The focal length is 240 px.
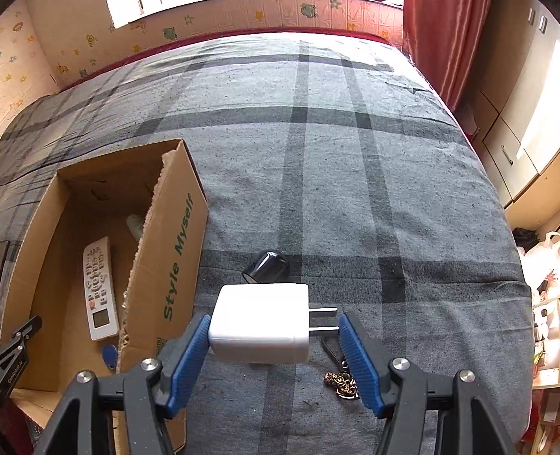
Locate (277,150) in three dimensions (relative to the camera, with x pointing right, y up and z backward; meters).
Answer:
(-0.004, 0.118, -0.357)

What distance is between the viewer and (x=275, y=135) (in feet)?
1.230

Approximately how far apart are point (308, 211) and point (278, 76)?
0.395 metres

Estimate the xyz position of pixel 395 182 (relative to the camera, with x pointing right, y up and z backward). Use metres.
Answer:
(0.165, 0.067, -0.316)

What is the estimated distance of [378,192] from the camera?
306mm

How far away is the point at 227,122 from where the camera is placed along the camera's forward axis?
40.5 centimetres

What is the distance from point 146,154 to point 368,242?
0.268 metres

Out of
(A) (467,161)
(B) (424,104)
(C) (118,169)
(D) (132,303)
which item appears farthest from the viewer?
(B) (424,104)

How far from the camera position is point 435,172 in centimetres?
32.5

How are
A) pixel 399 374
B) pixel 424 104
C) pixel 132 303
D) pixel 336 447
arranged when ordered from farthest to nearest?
pixel 424 104
pixel 336 447
pixel 132 303
pixel 399 374

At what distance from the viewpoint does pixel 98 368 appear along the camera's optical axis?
19.4 centimetres

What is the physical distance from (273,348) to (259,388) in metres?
0.138

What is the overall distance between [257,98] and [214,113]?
0.299ft

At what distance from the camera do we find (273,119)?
0.399 m

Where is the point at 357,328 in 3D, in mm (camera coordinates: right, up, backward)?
(34, -42, -94)

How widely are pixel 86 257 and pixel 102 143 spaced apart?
333 millimetres

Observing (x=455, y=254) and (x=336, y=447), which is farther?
(x=455, y=254)

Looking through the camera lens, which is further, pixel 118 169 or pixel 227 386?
pixel 118 169

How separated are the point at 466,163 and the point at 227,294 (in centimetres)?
44.8

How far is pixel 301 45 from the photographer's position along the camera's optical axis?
0.593 meters

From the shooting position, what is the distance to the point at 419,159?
340 mm

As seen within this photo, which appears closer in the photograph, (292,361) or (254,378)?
(292,361)

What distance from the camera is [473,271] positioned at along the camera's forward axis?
0.765 feet
